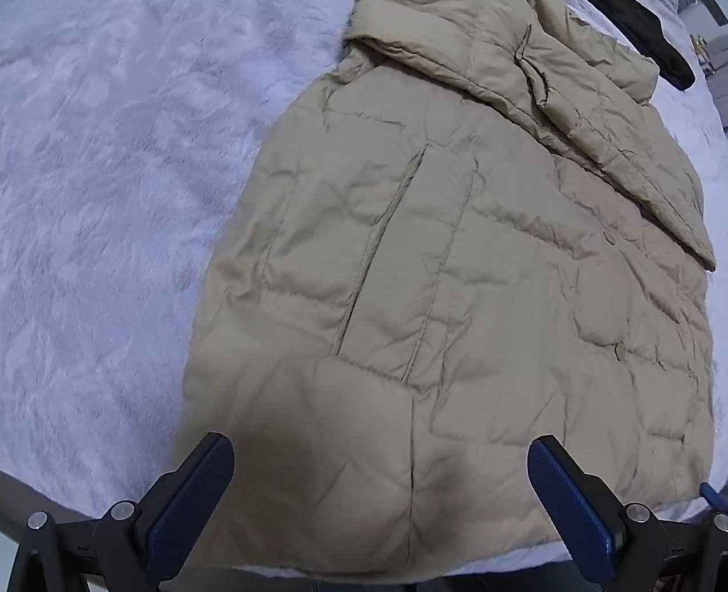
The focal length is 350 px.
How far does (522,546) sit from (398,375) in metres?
0.130

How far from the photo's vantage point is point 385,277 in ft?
0.559

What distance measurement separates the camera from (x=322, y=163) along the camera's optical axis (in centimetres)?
17.0

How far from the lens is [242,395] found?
0.137 m

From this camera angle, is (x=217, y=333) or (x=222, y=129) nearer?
(x=217, y=333)

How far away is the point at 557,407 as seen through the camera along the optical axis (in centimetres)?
17.8

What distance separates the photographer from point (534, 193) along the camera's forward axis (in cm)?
21.5

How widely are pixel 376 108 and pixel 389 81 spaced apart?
1.17 inches

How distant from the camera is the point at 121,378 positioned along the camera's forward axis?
0.471ft

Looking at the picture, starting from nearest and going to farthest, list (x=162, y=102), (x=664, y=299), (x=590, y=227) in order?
(x=162, y=102) < (x=590, y=227) < (x=664, y=299)

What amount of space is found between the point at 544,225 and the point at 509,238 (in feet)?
0.110

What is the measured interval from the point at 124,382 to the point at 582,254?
0.293 meters

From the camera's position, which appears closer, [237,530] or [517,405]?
[237,530]

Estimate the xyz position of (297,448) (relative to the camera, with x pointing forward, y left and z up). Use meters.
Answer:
(0.136, 0.028, -0.063)

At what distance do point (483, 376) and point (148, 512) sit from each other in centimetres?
15.8

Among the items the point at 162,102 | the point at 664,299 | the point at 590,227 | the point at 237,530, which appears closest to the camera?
the point at 237,530

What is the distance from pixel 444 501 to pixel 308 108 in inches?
9.16

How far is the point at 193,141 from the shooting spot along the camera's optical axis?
0.182 metres

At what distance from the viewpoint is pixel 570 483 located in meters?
0.069

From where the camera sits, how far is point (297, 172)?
0.165 m

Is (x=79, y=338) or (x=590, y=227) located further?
(x=590, y=227)

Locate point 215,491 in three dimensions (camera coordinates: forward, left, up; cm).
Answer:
(8.6, 4.5, -5.6)

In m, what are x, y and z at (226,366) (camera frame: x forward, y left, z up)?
(0.138, 0.058, -0.028)
